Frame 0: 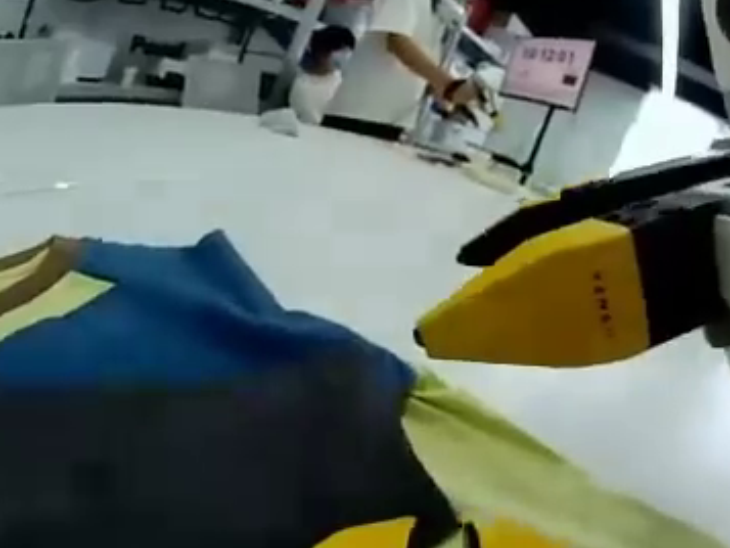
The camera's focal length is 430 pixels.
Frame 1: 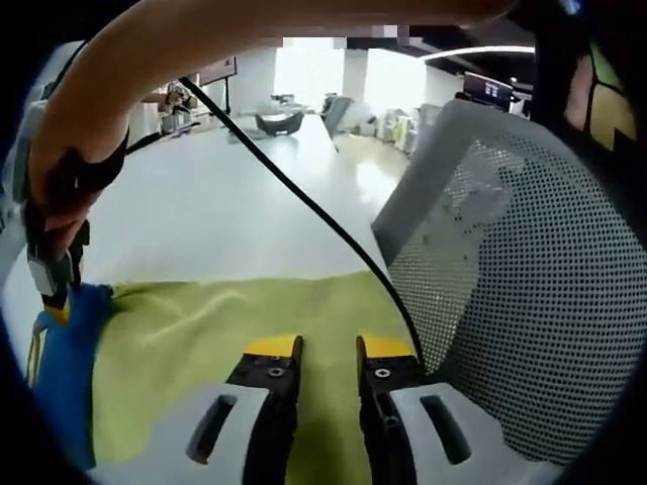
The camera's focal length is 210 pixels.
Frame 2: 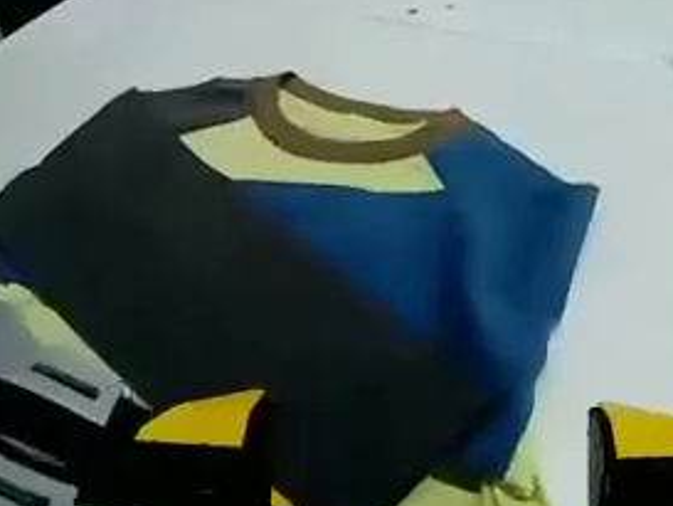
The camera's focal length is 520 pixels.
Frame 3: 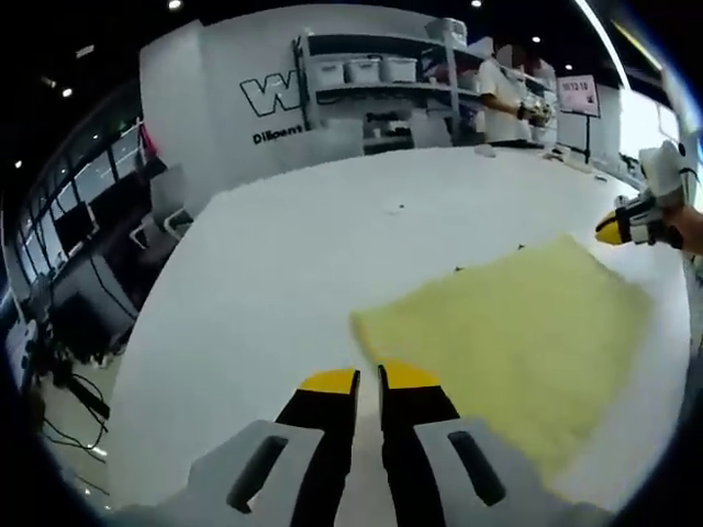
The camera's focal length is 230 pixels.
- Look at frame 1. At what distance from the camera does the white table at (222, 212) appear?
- 237 mm.
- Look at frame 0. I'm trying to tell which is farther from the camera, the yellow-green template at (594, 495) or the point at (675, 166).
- The yellow-green template at (594, 495).
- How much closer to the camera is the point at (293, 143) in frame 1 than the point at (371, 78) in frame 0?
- 865 mm.
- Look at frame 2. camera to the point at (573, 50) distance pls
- 353 mm.
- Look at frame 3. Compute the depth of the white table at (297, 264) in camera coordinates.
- 305 mm.
